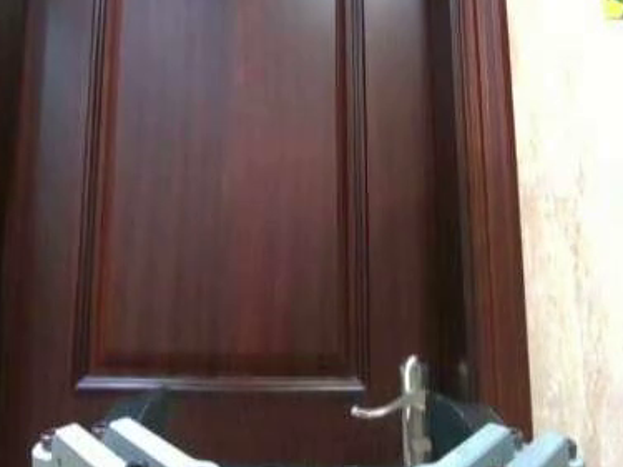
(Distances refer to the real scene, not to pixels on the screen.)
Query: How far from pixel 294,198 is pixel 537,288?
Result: 369 millimeters
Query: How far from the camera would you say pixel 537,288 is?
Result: 777 millimeters
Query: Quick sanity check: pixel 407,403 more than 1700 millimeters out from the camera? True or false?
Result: false
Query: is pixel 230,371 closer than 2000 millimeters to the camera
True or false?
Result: true
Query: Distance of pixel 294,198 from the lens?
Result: 869 millimeters
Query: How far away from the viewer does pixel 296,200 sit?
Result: 868 millimeters
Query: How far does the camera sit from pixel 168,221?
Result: 846 millimeters
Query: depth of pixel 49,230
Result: 823 millimeters
